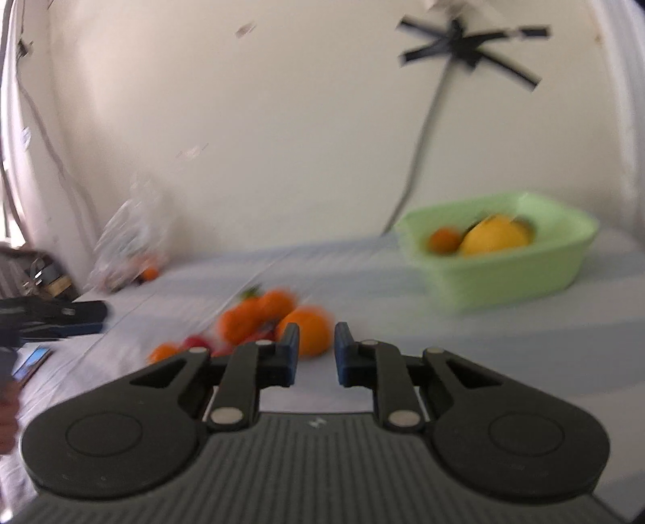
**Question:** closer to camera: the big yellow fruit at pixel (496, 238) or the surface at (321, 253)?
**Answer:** The big yellow fruit at pixel (496, 238)

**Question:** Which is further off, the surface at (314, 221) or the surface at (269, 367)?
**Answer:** The surface at (314, 221)

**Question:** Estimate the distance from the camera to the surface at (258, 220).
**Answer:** Approximately 54.3 cm

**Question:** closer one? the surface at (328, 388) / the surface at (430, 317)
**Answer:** The surface at (328, 388)

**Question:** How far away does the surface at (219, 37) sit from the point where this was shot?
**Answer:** Approximately 39.2 cm

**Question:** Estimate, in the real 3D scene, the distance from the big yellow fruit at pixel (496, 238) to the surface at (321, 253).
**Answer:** Approximately 27.5 cm

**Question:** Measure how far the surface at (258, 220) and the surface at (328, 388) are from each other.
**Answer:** Approximately 40.1 cm

